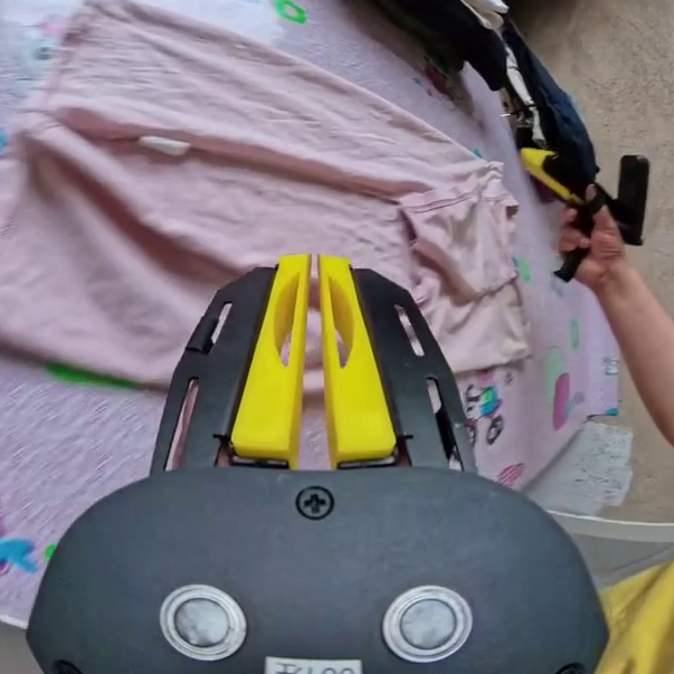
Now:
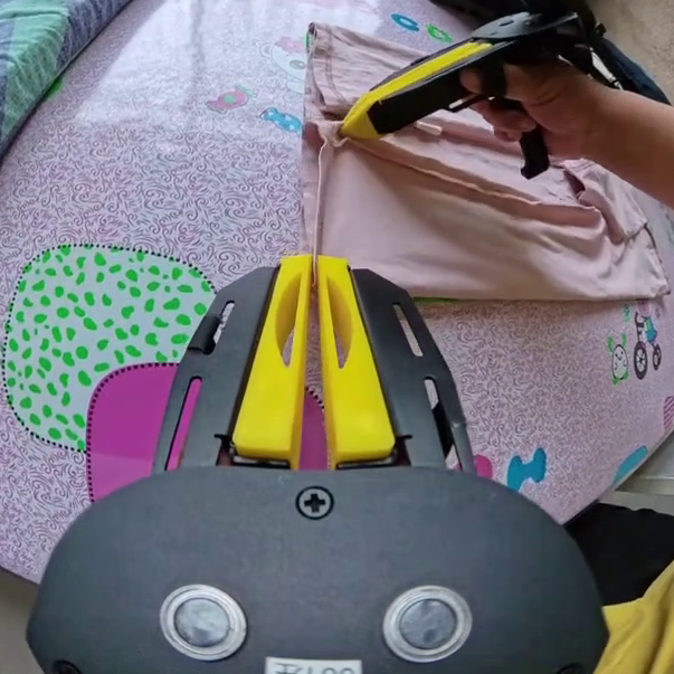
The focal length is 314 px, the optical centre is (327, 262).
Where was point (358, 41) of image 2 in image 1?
[138, 17]
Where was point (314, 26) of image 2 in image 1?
[86, 0]
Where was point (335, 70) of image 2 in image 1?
[75, 61]
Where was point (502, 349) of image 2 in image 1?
hidden
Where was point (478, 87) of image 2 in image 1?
moved
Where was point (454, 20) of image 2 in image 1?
out of view
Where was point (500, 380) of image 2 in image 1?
hidden
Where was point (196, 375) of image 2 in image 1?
on the gripper
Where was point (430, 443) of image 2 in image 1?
on the gripper
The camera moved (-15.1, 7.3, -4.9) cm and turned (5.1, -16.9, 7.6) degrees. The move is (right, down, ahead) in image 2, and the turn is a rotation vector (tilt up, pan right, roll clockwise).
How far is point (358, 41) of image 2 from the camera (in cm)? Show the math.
In image 1: (138, 17)
Lens distortion: too large to triangulate
Depth ≈ 29.1 cm
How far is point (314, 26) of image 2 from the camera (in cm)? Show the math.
In image 1: (86, 0)
Lens distortion: too large to triangulate
Depth ≈ 27.0 cm
